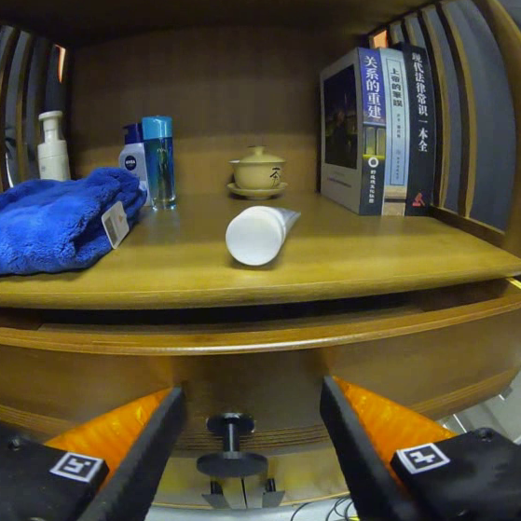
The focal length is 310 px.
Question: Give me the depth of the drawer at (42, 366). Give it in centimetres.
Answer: 12.6 cm.

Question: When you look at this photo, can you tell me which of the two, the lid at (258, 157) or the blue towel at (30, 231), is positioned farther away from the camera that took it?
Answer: The lid.

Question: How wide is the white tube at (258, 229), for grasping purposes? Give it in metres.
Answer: 0.036 m.

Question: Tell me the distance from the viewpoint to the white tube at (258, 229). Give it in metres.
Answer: 0.194 m.

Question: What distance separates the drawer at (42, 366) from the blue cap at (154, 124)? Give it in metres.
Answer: 0.355 m.

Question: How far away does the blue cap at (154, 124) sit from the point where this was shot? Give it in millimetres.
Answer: 347 mm.

